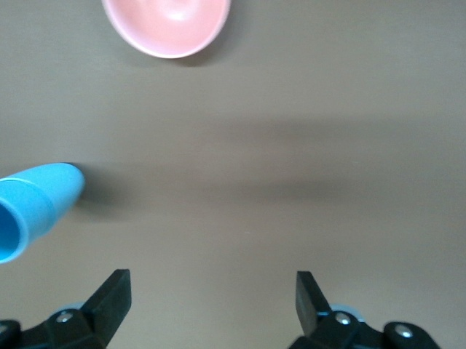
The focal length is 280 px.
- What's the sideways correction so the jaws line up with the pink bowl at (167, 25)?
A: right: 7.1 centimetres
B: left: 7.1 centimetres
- B: left: 7.1 centimetres
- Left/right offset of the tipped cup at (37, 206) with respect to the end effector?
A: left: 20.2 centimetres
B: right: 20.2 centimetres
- A: left: 20.2 centimetres
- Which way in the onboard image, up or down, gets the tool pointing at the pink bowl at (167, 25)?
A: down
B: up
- B: up
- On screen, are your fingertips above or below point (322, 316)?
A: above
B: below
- A: above
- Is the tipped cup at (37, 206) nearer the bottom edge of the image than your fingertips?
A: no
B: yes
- A: no
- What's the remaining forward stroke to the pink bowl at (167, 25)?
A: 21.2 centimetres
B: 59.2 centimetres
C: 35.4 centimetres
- A: 21.2 centimetres
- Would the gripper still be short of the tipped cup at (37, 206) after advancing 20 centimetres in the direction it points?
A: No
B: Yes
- A: No
